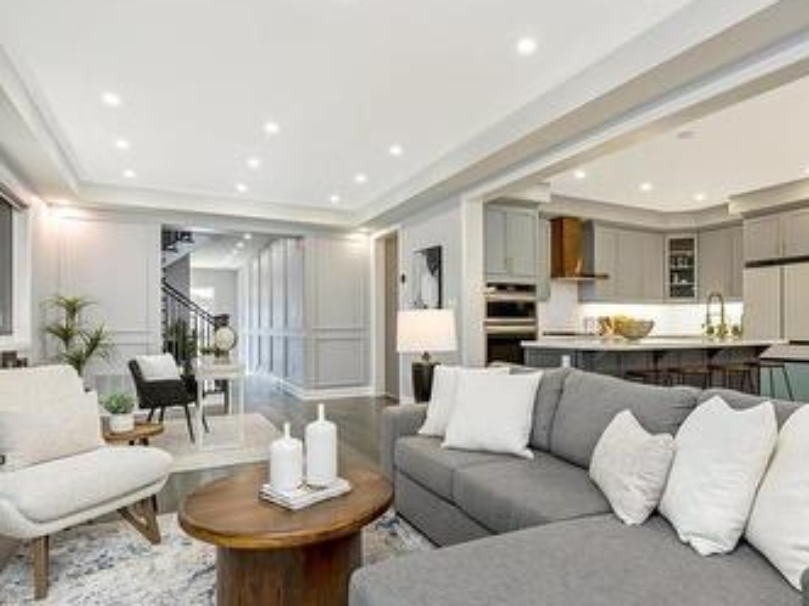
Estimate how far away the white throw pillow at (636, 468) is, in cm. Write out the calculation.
Endpoints: (669, 434), (619, 520)
Actual span ≈ 34.4 cm
Span in the image = √((669 − 619)² + (520 − 434)²) = 99 px
Focal length ≈ 520 px
Distance = focal length × actual span / span in the image = 520 × 34.4 / 99 = 180.7 cm
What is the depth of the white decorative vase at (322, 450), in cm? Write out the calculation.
Endpoints: (320, 404), (321, 487)
Actual span ≈ 33.8 cm
Span in the image = √((321 − 320)² + (487 − 404)²) = 83 px
Distance = focal length × actual span / span in the image = 520 × 33.8 / 83 = 211.8 cm
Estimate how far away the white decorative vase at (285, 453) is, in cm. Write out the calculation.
Endpoints: (288, 422), (284, 492)
Actual span ≈ 27.6 cm
Span in the image = √((288 − 284)² + (492 − 422)²) = 70 px
Distance = focal length × actual span / span in the image = 520 × 27.6 / 70 = 205.0 cm
